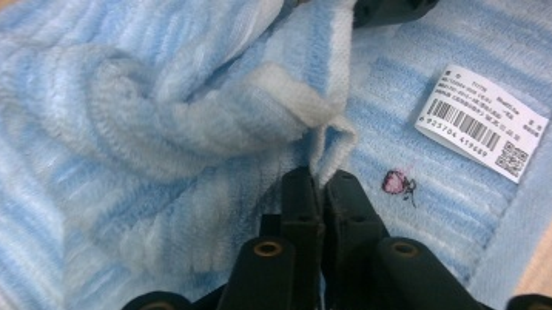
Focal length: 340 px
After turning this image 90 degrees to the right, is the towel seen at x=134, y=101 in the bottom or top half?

Top

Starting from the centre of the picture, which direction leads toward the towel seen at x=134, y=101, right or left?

Left

